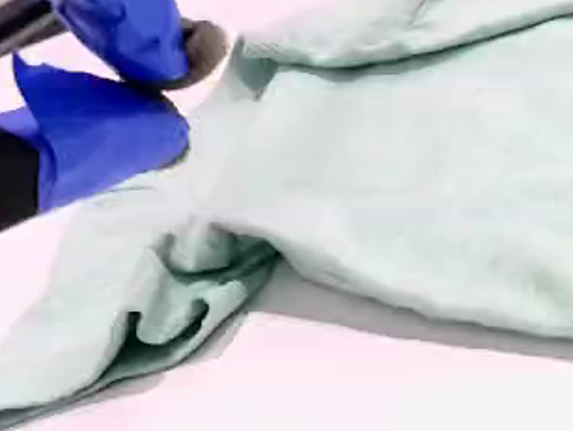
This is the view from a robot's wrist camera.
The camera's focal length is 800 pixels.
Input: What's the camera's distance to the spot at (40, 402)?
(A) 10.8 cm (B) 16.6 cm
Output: B
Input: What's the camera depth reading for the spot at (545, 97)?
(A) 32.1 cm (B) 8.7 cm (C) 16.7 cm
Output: C
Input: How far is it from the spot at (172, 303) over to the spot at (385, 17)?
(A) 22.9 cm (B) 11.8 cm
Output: B
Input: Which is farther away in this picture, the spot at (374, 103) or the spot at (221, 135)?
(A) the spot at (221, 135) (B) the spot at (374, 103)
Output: A
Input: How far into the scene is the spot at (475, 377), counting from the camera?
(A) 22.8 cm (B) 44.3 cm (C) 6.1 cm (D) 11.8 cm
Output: D
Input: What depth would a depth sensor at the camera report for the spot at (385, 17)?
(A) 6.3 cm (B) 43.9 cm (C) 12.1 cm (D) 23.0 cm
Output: D
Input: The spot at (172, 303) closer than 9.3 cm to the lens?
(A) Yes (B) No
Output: B
